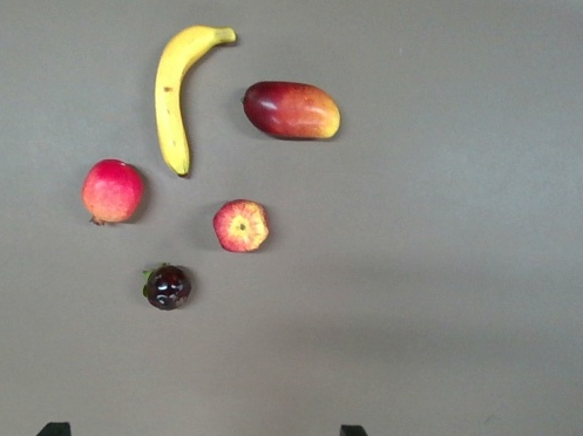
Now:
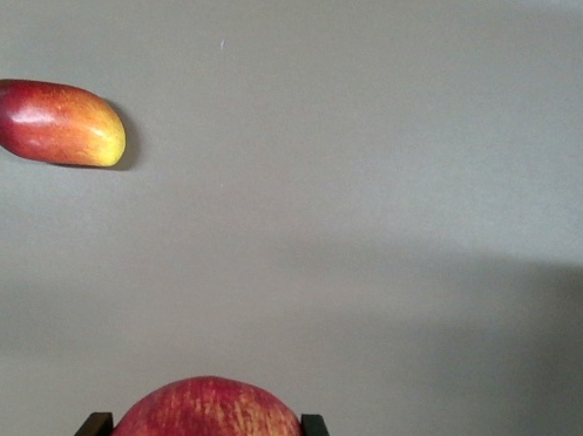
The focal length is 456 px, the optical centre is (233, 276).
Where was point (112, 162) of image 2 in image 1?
[333, 135]
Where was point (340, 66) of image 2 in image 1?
[487, 62]
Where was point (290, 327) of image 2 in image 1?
[447, 251]
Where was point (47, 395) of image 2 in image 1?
[270, 306]
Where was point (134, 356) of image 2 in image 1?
[334, 276]
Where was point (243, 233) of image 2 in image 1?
[415, 184]
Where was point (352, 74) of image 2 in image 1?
[495, 68]
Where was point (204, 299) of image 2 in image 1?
[386, 232]
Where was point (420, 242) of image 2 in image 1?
[543, 186]
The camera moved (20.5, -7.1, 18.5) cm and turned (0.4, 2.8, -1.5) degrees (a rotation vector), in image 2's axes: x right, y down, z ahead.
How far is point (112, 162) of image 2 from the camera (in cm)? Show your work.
In image 1: (333, 135)
Lens distortion: small
With the camera's turn undone = (333, 135) rotated by (-0.4, -2.8, 1.5) degrees = (313, 142)
Shift in x = 313 - 112 = 201 px
Pixels from centre = 313 - 233 = 80 px
Depth = (focal length * move right - pixels from centre * move ahead) / shift = (456 * 20.5 - 80 * 18.5) / 201 = (9348 - 1480) / 201 = 7868 / 201 = 39.1 cm
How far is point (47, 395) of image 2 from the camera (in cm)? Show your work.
In image 1: (270, 306)
Lens distortion: small
With the camera's turn undone = (270, 306) rotated by (-0.4, -2.8, 1.5) degrees = (247, 310)
Shift in x = 247 - 47 = 200 px
Pixels from centre = 247 - 233 = 14 px
Depth = (focal length * move right - pixels from centre * move ahead) / shift = (456 * 20.5 - 14 * 18.5) / 200 = (9348 - 259) / 200 = 9089 / 200 = 45.4 cm
